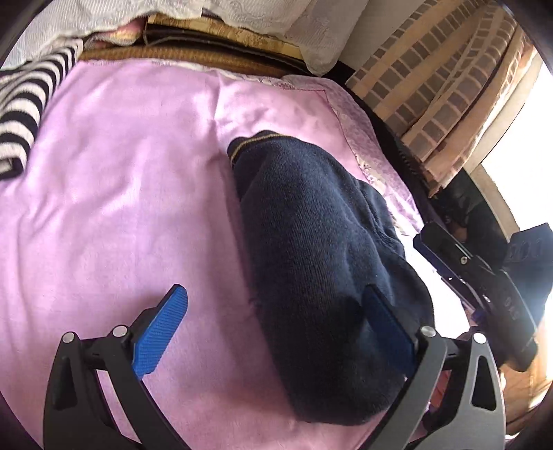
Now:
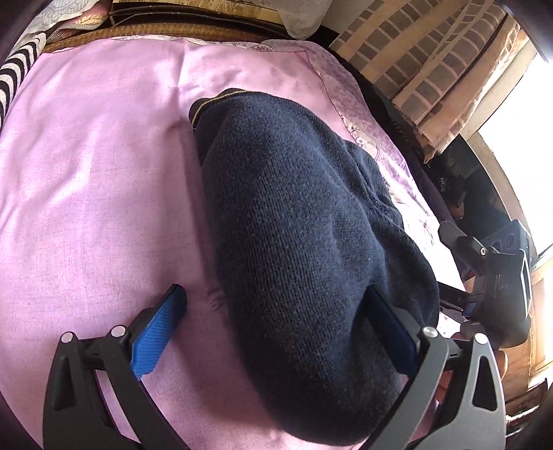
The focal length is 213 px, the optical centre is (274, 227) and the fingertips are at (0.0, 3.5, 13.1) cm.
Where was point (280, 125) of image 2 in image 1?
[308, 169]
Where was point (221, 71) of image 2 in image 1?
[251, 107]
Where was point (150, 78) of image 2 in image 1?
[190, 108]
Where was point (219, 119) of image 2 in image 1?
[259, 161]
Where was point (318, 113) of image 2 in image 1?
[336, 154]
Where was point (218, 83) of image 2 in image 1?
[249, 120]
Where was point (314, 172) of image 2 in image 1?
[335, 211]
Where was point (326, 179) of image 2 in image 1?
[343, 217]
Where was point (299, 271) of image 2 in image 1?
[325, 284]
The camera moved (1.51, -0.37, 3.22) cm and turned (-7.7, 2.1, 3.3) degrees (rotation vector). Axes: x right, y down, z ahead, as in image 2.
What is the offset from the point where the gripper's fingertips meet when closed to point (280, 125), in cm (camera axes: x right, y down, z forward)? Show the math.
Match in image 1: (308, 169)
Lens distortion: too large to triangulate
Depth by eye ~ 12.4 cm
Right of the camera ~ 0.4 cm
Down from the camera ~ -6.5 cm
Offset = (right, down, depth) - fingertips = (0.4, -6.5, 12.4) - (0.0, 3.5, 13.1) = (0.4, -10.0, -0.7) cm
Between the fingers? no
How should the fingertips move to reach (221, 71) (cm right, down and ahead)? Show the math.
Match in image 1: (251, 107)
Lens distortion: too large to triangulate
Depth by eye ~ 21.0 cm
Right of the camera ~ -6.8 cm
Down from the camera ~ -19.8 cm
Offset = (right, down, depth) - fingertips = (-6.8, -19.8, 21.0) - (0.0, 3.5, 13.1) = (-6.8, -23.3, 7.9) cm
Between the fingers? no
